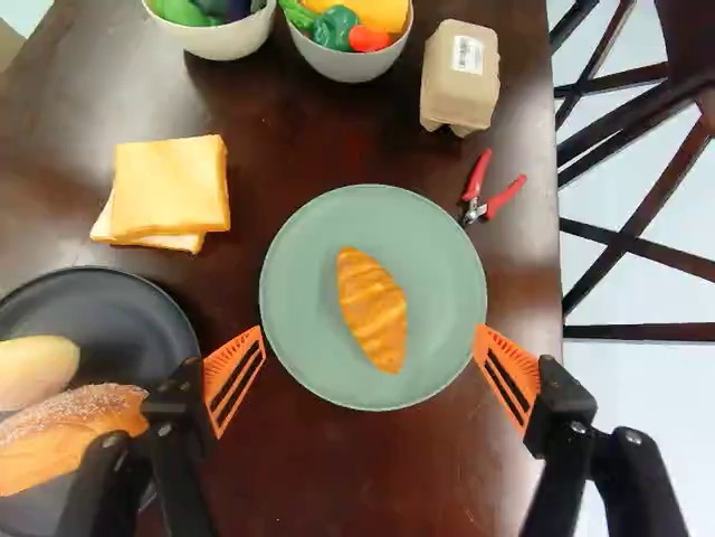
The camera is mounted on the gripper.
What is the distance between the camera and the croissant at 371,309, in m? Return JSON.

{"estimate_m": 0.27}

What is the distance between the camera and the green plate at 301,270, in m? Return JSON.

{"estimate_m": 0.31}

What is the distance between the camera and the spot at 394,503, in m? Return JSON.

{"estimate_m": 0.27}

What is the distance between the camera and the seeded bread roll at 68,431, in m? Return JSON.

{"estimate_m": 0.20}

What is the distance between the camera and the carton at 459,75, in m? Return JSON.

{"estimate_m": 0.32}

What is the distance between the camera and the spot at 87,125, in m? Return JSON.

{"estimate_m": 0.33}

